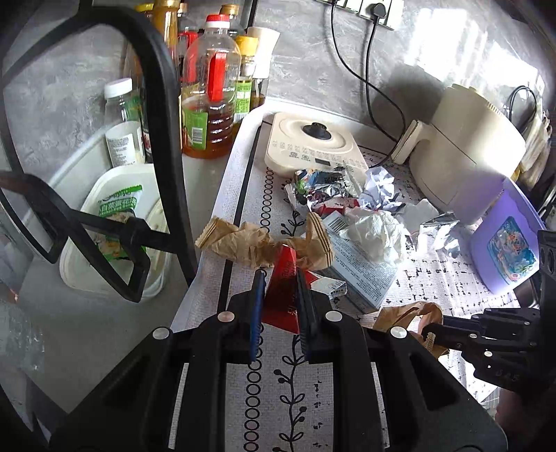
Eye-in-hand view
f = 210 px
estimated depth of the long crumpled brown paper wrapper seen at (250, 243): 6.3 inches.
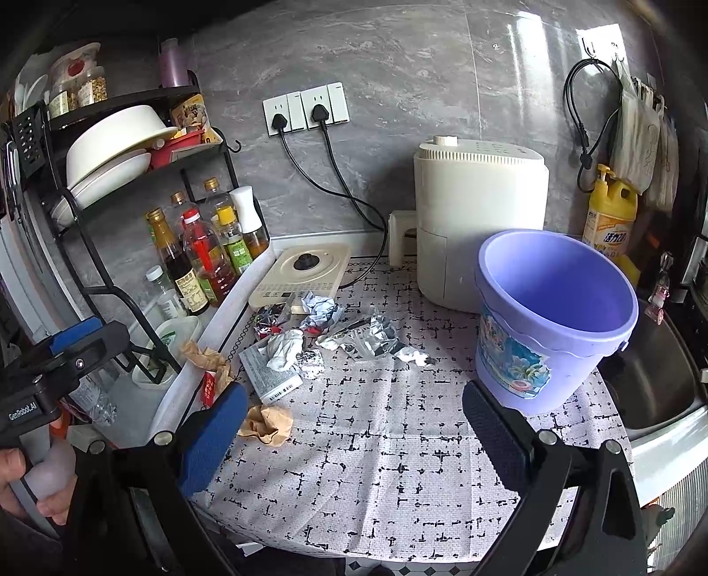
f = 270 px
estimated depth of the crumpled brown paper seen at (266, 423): 11.3 inches.
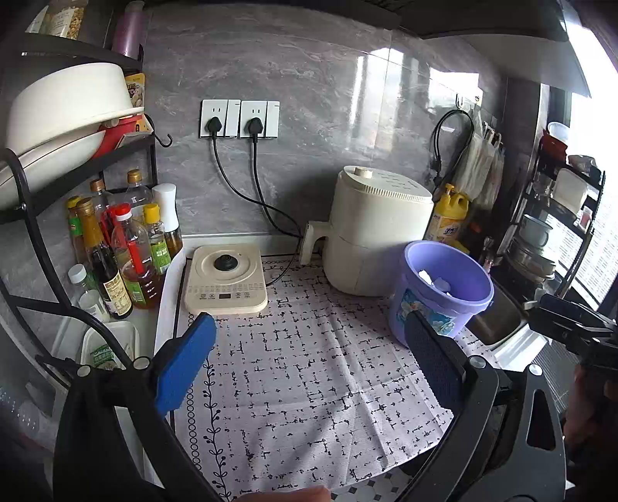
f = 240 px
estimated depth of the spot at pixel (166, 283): 16.9 inches.
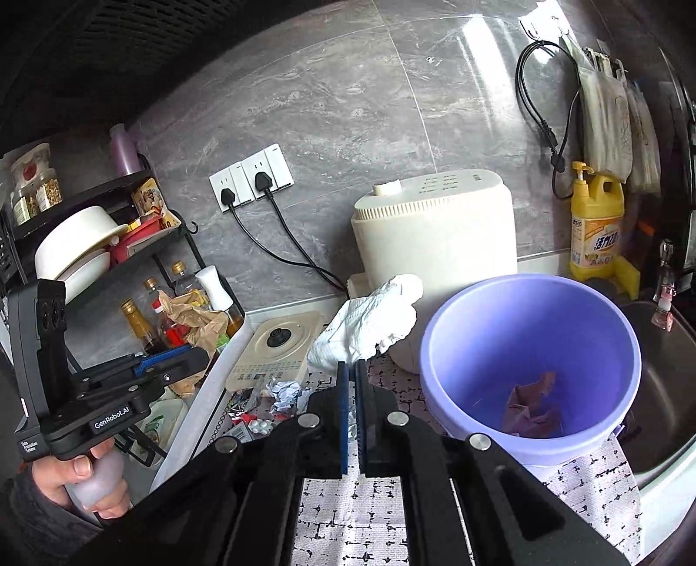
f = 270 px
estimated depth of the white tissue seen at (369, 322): 5.1 inches.
